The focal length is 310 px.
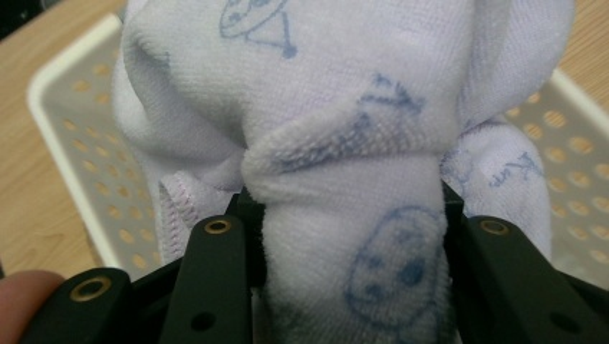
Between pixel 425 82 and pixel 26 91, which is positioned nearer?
pixel 425 82

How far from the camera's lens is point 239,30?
0.073 meters

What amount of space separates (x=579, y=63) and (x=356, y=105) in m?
0.236

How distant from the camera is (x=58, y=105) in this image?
6.91 inches

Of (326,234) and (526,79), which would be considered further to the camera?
(526,79)

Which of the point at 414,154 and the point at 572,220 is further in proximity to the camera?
the point at 572,220

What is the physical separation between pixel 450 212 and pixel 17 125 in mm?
350

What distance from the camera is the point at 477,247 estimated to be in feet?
0.220

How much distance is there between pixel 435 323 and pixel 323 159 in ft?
0.149

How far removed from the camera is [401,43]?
2.70 inches

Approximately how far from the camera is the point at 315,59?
0.223ft

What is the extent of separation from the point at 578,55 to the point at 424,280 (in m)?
0.239

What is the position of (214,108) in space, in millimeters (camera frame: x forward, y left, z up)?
(78, 22, 16)

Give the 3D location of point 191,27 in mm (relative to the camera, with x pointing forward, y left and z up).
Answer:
(78, 28, 36)

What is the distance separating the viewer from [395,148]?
6.8 centimetres

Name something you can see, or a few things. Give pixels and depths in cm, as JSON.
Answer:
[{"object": "pale lilac terry towel", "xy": [345, 129], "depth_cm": 6.5}]

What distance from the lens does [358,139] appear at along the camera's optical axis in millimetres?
66

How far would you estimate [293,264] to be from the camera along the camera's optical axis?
0.068 metres
